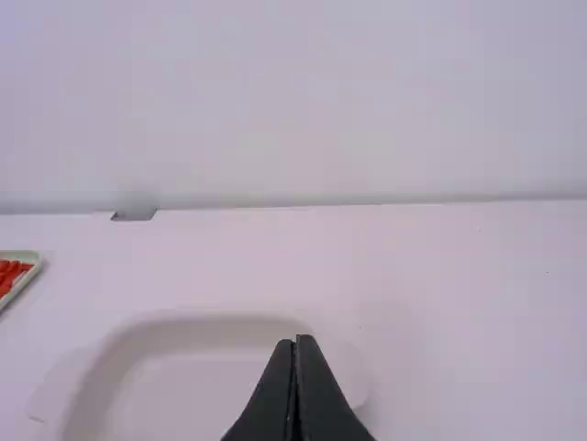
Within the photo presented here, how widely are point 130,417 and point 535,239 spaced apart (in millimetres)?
518

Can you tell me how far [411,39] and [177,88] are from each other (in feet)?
1.090

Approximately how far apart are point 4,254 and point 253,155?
361mm

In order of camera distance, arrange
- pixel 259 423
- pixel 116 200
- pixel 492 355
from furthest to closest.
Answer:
pixel 116 200, pixel 492 355, pixel 259 423

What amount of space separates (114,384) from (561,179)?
0.690 m

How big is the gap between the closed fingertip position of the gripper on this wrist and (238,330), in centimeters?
25.0

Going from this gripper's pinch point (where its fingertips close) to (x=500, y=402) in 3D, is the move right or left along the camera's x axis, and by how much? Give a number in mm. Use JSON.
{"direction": "right", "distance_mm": 164}

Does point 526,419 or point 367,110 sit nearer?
point 526,419

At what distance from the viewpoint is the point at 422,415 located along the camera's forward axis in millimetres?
277

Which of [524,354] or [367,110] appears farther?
[367,110]

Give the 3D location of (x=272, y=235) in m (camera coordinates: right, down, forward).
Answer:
(-0.031, 0.015, 0.508)

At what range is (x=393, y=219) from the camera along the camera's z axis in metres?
0.542

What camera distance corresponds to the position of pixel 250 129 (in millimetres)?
541

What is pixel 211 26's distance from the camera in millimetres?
476

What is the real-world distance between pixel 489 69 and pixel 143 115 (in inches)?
19.79

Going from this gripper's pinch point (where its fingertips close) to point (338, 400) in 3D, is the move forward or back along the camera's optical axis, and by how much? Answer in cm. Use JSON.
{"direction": "back", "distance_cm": 3.3}

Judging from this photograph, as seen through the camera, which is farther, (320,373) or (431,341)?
(431,341)

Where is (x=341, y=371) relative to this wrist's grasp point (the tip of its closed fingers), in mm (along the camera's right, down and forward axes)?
(36, 80, 186)

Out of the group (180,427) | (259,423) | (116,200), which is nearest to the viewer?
(259,423)

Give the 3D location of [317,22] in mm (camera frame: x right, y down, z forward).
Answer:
(31, -269, 476)

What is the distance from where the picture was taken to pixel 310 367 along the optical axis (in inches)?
2.91

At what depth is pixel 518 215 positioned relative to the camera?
542mm

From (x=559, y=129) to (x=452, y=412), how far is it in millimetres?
488

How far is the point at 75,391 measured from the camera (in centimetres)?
25.8

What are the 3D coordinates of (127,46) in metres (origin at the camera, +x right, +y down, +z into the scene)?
(-0.227, -0.242, 0.484)

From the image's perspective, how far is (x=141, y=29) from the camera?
18.73 inches

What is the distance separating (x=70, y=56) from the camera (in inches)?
19.23
